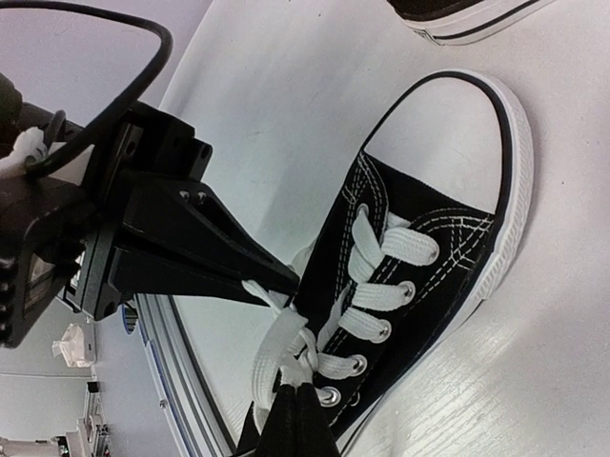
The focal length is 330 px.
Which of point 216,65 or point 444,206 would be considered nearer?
point 444,206

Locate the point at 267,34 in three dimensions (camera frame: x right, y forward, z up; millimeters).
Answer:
(-32, 296, 200)

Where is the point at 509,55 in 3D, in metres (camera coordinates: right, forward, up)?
(0.107, 0.126, 0.088)

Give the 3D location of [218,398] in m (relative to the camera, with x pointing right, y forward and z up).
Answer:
(-0.072, 0.266, -0.153)

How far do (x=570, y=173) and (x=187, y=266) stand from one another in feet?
0.545

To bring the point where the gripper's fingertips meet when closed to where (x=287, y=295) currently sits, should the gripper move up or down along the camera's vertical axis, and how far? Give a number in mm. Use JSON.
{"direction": "up", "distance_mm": 22}

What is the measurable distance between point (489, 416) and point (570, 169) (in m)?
0.113

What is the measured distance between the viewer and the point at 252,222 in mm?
262

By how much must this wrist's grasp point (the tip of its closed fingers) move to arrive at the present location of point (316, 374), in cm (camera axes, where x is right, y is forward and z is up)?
(0.5, 2.1, -0.3)

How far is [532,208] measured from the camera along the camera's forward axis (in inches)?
4.59

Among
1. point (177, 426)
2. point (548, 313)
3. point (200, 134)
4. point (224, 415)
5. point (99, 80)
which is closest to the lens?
point (548, 313)

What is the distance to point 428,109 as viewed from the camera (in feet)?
0.382

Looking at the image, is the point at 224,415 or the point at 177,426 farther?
the point at 177,426

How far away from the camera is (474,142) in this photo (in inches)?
4.00

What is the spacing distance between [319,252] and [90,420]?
35.55 inches

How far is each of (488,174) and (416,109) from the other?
0.135 ft

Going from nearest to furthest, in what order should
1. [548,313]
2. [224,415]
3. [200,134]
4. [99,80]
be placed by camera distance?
[548,313], [224,415], [200,134], [99,80]

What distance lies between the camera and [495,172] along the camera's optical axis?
0.324 ft

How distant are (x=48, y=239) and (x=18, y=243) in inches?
0.80

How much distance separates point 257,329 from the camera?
237mm

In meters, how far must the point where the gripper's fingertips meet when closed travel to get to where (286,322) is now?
0.029

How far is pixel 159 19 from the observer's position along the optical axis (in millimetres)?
444

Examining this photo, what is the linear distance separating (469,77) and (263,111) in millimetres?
198

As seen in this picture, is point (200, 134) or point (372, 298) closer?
point (372, 298)

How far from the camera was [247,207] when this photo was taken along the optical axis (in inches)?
10.60

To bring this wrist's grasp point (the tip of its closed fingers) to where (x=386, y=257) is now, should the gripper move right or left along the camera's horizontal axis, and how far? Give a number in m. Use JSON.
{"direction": "right", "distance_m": 0.029}

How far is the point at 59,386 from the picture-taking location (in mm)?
1280
